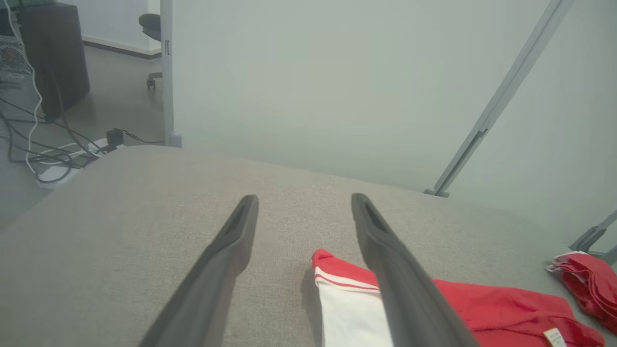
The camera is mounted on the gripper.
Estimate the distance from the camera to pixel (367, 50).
It's about 0.671 m away.
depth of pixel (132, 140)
About 1.152 m.
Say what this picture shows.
A two-fingered gripper is held over a grey-brown surface with a red and white cloth item on it, in front of pale panels.
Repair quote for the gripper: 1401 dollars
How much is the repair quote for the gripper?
The repair quote is 1401 dollars.
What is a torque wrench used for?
It is used to tighten a bolt or nut to a set amount of torque.
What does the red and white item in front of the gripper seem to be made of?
It seems to be made of fabric.
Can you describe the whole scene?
Two dark gripper fingers reach over a grey-brown surface where a red and white cloth item lies, with another red item at the right edge. Pale panels stand behind the surface. At the left there are tangled cables, a dark boxy object and part of a wheeled chair.
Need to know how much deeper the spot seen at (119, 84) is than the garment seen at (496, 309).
Approximately 1.433 m.
